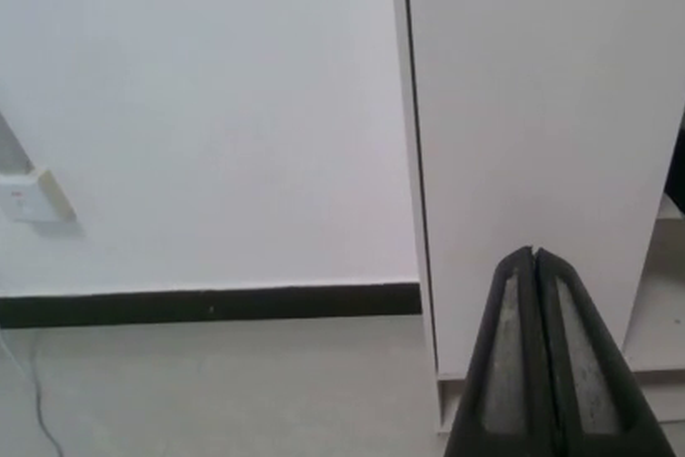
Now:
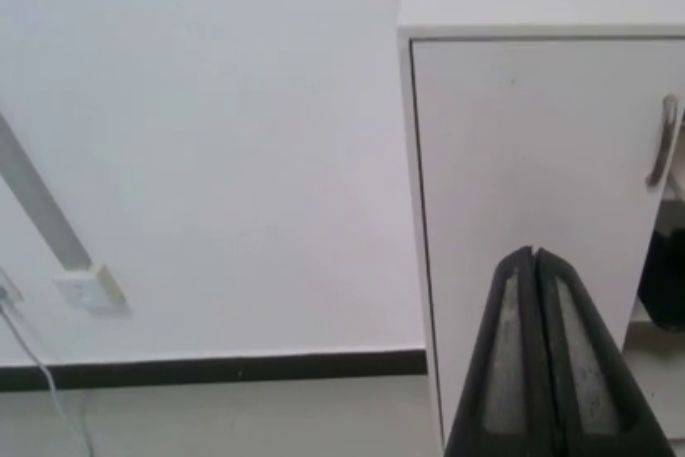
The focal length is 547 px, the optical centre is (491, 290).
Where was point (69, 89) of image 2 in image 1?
out of view
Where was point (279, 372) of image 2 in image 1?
[254, 309]
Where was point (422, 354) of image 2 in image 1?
[416, 289]
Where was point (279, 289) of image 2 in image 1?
[251, 204]
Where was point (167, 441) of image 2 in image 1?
[125, 382]
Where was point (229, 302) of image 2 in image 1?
[195, 220]
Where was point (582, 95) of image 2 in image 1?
out of view
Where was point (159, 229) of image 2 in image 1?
[109, 122]
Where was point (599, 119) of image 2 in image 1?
out of view
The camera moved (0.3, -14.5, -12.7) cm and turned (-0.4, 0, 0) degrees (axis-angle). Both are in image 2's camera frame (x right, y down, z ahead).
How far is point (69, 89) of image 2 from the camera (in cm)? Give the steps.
Match in image 1: out of view, so can't triangulate
Depth by eye: about 74.0 cm
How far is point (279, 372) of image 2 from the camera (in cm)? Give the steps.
Match in image 1: (254, 309)
Lens distortion: small
With the camera's turn undone = (254, 309) rotated by (0.4, 0, 0) degrees = (254, 305)
Shift in y = 305 - 372 = -67 px
Pixels from centre = 305 - 290 = 15 px
Depth = (focal length * move down - pixels from centre * move ahead) / shift = (547 * (-14.5) - 15 * (-12.7)) / (-67) = (-7931.5 - (-190.5)) / (-67) = -7741 / (-67) = 115.5 cm
